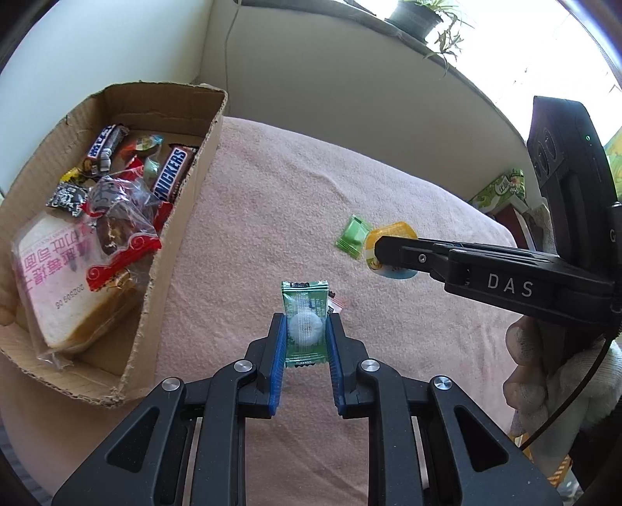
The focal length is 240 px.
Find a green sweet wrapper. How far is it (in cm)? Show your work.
Pixel: (303, 299)
Edge pixels: (304, 282), (305, 365)
Apparent span = √((305 - 304)² + (365 - 282)²) = 83 px
Actual span ≈ 4.4 cm
Distance from the camera = focal length · actual span / apparent span = 240 · 4.4 / 83 = 12.7 cm
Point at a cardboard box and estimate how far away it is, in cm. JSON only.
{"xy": [145, 108], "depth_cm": 17.9}
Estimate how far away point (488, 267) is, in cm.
7.5
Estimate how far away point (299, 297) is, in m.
0.126
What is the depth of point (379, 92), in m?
0.541
